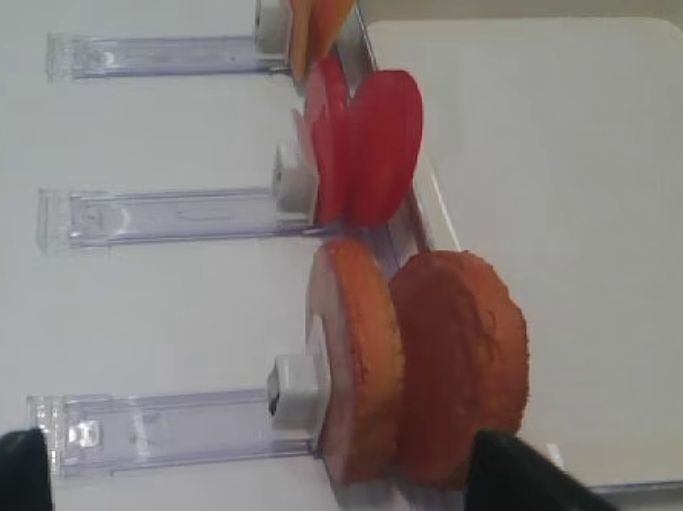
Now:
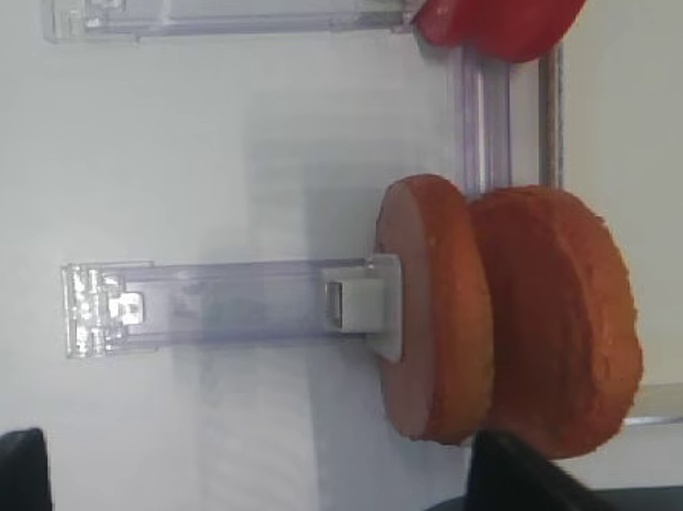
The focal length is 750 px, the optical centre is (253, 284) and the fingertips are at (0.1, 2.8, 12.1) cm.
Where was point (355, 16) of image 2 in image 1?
[274, 226]
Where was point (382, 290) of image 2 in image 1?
[313, 360]
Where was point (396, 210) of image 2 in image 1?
[318, 276]
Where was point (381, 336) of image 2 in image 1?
[315, 405]
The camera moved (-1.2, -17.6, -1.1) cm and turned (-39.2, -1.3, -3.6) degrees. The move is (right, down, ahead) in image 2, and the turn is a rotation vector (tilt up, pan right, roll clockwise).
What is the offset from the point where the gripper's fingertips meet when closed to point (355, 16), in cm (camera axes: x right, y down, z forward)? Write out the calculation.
Match in image 1: (274, 226)
Lens distortion: small
Without the rotation = (274, 226) rotated by (39.2, 1.3, 3.6) degrees = (329, -428)
Disparity in y = -428 − 16 = -444 px
Pixels from centre = -428 − 284 = -712 px
Depth = (focal length × move down − pixels from centre × move ahead) / disparity = (750 × (-17.6) − (-712) × (-1.1)) / (-444) = (-13200 − 783.2) / (-444) = -13983.2 / (-444) = 31.5 cm
Right of the camera = (x − centre x) × depth / focal length = (355 − 253) × 31.5 / 750 = 4.3 cm
Down from the camera = (y − centre y) × depth / focal length = (16 − 284) × 31.5 / 750 = -11.3 cm
Offset = (right, down, depth) − fingertips = (4.3, -11.3, 31.5) − (0.1, 2.8, 12.1) = (4.2, -14.1, 19.4) cm
Would the fingertips close on that exact spot? no
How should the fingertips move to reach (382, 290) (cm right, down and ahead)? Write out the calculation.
Match in image 1: (313, 360)
Lens distortion: small
Without the rotation = (313, 360) rotated by (39.2, 1.3, 3.6) degrees = (357, -205)
Disparity in y = -205 − 290 = -495 px
Pixels from centre = -205 − 284 = -489 px
Depth = (focal length × move down − pixels from centre × move ahead) / disparity = (750 × (-17.6) − (-489) × (-1.1)) / (-495) = (-13200 − 537.9) / (-495) = -13737.9 / (-495) = 27.8 cm
Right of the camera = (x − centre x) × depth / focal length = (382 − 253) × 27.8 / 750 = 4.8 cm
Down from the camera = (y − centre y) × depth / focal length = (290 − 284) × 27.8 / 750 = 0.2 cm
Offset = (right, down, depth) − fingertips = (4.8, 0.2, 27.8) − (0.1, 2.8, 12.1) = (4.7, -2.6, 15.7) cm
Would the fingertips close on that exact spot? no
